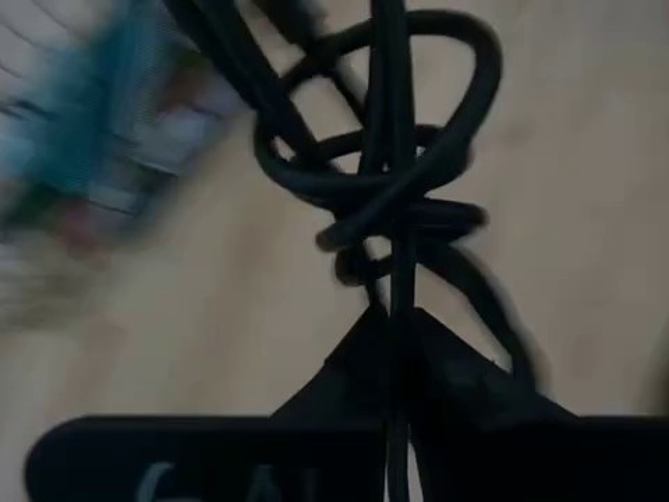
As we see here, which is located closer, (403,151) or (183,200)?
(403,151)

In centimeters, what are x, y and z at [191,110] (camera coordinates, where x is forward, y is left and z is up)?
(34.7, 10.7, 10.6)

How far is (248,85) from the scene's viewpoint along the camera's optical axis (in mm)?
97

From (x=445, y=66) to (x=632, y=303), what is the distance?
236mm

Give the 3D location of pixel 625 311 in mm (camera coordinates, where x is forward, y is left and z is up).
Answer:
(327, -220, -46)

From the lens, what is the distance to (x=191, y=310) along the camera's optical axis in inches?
13.95

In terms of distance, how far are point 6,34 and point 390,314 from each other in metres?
0.465

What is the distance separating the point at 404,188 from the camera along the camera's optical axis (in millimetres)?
94

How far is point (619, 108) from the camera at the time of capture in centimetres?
34.9

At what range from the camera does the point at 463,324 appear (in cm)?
33.6

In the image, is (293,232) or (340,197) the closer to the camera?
(340,197)

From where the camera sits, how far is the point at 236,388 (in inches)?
13.50

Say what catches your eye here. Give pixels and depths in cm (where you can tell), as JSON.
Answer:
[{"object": "black coiled USB-C cable", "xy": [378, 155]}, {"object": "strand", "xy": [403, 279]}, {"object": "knotted coil", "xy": [392, 209], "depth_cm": 9.5}]

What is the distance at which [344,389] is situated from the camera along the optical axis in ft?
0.217

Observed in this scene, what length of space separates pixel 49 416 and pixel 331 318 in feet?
0.747

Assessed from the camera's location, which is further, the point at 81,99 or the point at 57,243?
the point at 57,243

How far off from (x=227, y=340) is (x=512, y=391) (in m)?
0.307

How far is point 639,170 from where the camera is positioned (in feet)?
1.120
